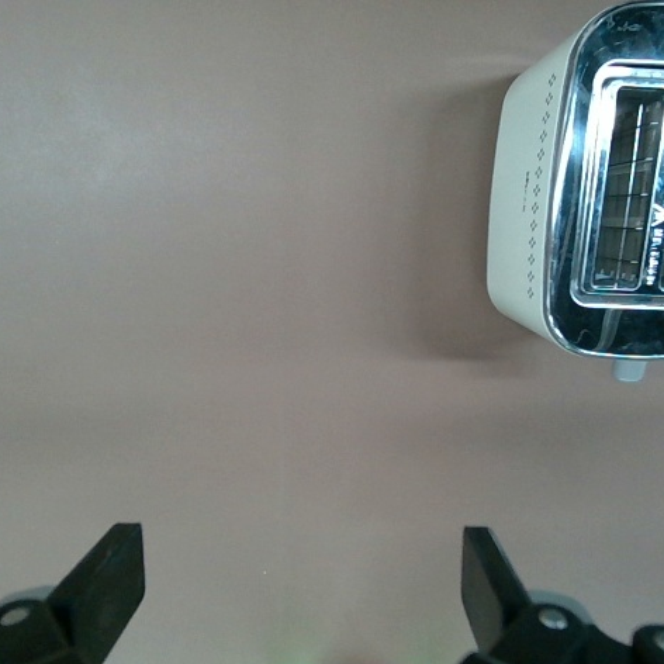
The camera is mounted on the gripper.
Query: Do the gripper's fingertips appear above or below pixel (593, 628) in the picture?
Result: Above.
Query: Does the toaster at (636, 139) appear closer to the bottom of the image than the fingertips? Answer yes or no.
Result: No.
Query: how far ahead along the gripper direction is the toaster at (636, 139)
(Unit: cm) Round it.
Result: About 25 centimetres.
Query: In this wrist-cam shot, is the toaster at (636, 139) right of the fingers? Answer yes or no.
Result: Yes.
